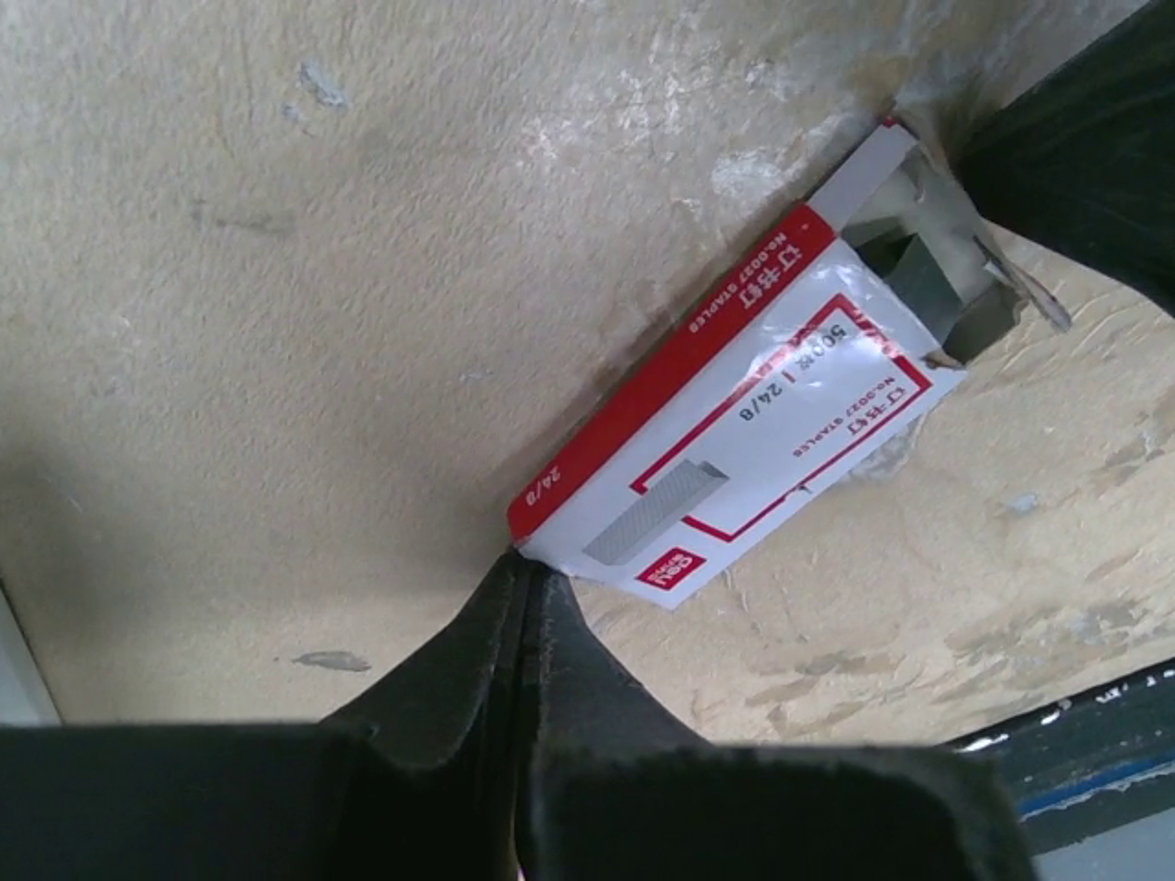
Prompt: Please, the length of the box? Roughly is fine.
Response: 8 centimeters.

Prompt: Pick the nearer of the red-and-white label at pixel <676, 564> and the box.
Response: The box.

Prompt: What's the spatial distance between the red-and-white label at pixel <676, 564> and the box at pixel <816, 353>? Roughly is fine.
Response: 5 centimeters.

